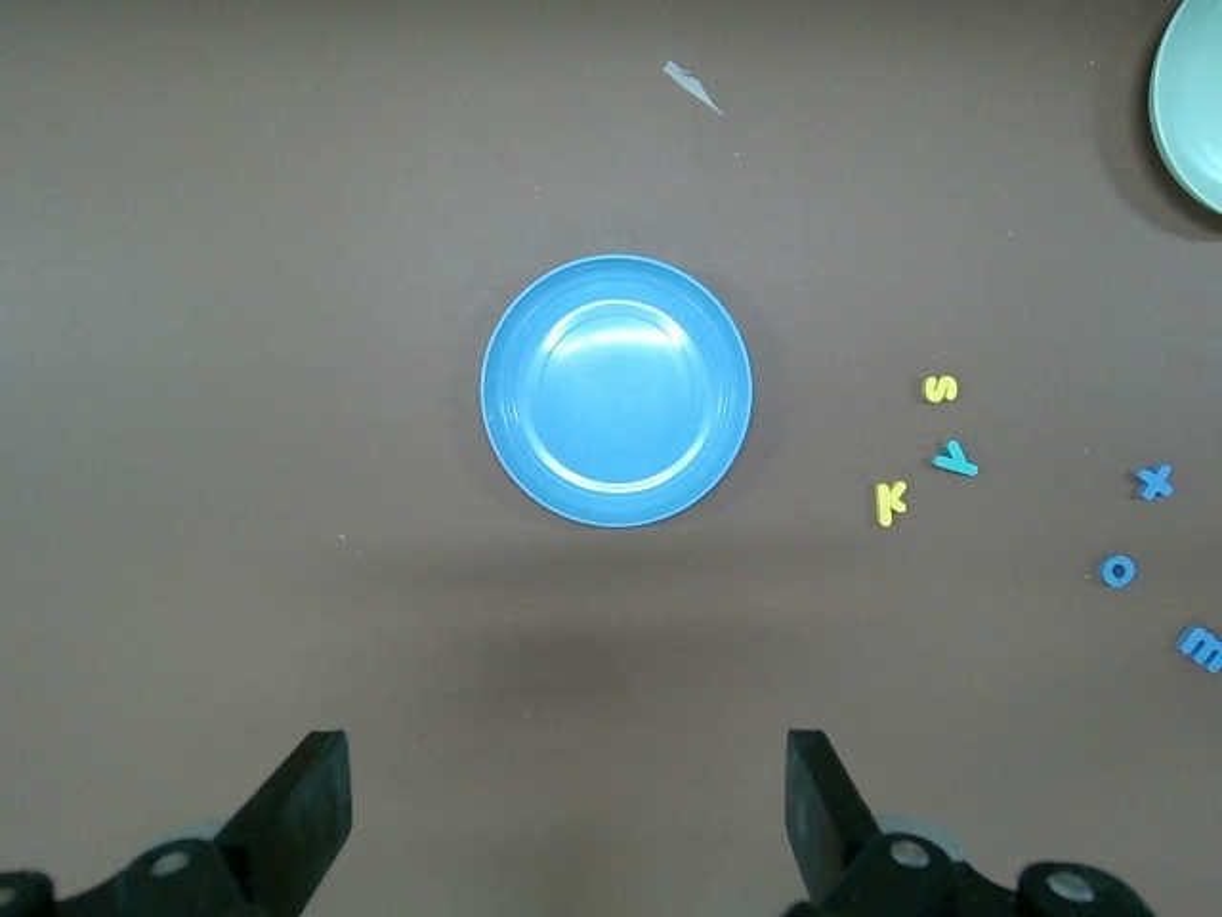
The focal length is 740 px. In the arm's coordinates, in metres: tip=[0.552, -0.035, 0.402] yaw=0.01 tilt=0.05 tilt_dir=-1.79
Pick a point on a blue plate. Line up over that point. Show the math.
Blue plate: pixel (617, 367)
Where the gripper would land: (609, 479)
Error right in the image ≈ 0.008 m
Error up in the image ≈ 0.084 m
Image right, in the arm's axes = (cos(yaw), sin(yaw)) = (cos(0.01), sin(0.01)) = (1.000, 0.010)
Image up, in the arm's axes = (-sin(yaw), cos(yaw)) = (-0.010, 1.000)
Move = error right × image right + error up × image up = 0.008 × (1.000, 0.010) + 0.084 × (-0.010, 1.000) = (0.007, 0.084) m
Target = tip + move = (0.552, -0.035) + (0.007, 0.084) = (0.559, 0.049) m
Length of the move = √(0.007² + 0.084²) = 0.084 m
Lined up before moving (within 0.02 m)? 0.084 ≥ 0.02, so no
